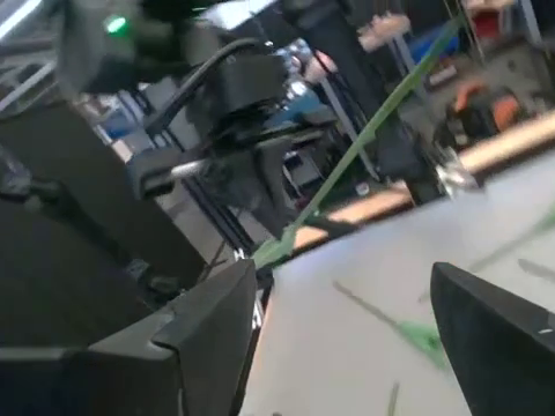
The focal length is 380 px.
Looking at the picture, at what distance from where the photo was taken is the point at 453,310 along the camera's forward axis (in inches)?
3.46

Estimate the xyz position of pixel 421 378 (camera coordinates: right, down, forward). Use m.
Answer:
(0.163, 0.193, 0.406)

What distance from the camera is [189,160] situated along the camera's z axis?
29.1cm

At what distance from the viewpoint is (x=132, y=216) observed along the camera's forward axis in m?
2.857

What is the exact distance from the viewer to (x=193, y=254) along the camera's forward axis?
3275mm

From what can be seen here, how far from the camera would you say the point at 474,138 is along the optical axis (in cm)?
167.8

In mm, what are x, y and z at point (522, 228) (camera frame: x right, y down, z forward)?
(344, 29, 494)

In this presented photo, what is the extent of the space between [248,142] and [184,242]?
305.9 cm

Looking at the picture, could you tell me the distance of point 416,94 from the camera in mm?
2702

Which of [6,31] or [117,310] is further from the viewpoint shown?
[6,31]

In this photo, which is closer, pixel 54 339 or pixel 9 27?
pixel 54 339

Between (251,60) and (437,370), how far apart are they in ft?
1.233

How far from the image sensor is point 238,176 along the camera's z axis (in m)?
0.313

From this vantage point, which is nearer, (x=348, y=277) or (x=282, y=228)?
(x=282, y=228)

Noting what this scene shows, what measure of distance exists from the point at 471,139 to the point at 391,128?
4.462 feet

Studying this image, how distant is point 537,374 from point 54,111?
10.207 feet

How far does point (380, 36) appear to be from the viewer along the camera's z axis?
2.381m
